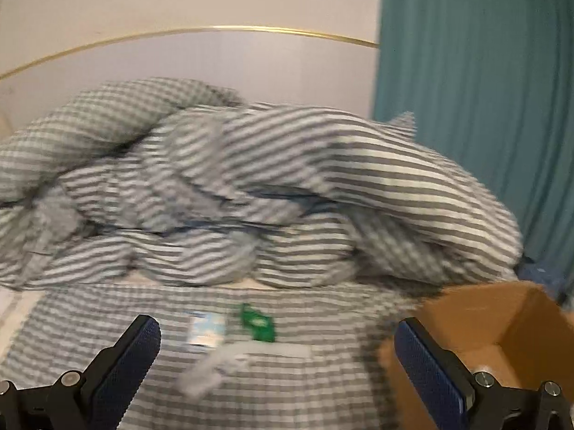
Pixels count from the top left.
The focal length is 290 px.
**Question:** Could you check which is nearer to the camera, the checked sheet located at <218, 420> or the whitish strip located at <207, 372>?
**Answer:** The checked sheet

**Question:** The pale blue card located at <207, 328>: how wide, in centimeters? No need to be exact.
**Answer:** 6 centimeters

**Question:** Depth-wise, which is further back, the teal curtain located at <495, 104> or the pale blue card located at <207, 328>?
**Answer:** The teal curtain

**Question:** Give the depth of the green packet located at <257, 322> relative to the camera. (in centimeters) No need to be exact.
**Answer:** 42 centimeters

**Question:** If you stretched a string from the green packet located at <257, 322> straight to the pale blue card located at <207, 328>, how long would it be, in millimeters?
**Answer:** 82 millimeters

